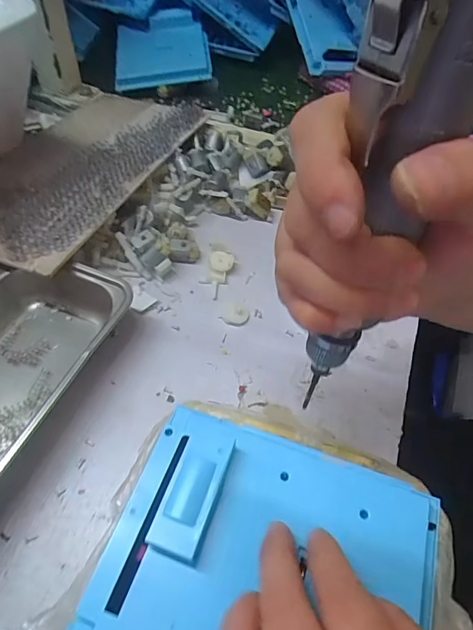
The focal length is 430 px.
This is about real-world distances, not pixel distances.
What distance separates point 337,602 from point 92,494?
17.8 cm

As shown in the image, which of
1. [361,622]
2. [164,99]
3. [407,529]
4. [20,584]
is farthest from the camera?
[164,99]

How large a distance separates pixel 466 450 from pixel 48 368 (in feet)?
1.148

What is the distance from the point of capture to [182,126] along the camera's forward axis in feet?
1.560

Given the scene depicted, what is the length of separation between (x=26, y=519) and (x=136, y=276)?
8.15 inches

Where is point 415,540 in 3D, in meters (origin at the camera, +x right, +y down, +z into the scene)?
(0.092, 0.116, 0.220)

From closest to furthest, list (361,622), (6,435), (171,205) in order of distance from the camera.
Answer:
1. (361,622)
2. (6,435)
3. (171,205)

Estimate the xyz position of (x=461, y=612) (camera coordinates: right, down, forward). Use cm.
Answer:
(12.0, 15.9, 22.9)

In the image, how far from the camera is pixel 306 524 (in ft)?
0.720

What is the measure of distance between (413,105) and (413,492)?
0.651ft

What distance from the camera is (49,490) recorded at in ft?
0.918

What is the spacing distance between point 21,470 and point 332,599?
0.215m

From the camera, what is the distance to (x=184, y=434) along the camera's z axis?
0.244 metres

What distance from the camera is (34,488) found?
279 mm

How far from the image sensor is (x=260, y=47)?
0.638 m

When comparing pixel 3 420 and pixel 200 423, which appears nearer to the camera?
pixel 200 423

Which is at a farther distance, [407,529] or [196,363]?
[196,363]

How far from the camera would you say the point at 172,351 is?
1.129ft

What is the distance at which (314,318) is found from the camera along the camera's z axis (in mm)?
171

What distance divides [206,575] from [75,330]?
0.218m

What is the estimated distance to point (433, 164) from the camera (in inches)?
4.73

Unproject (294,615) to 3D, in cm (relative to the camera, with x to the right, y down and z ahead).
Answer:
(2.2, 11.2, 15.9)
